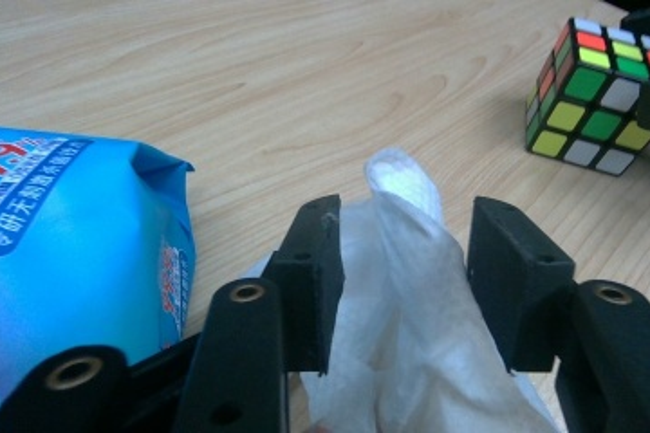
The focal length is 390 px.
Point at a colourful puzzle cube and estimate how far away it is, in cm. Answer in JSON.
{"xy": [584, 130], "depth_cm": 20.5}
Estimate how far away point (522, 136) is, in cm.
23.5
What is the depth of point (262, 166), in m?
0.190
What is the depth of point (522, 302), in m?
0.073
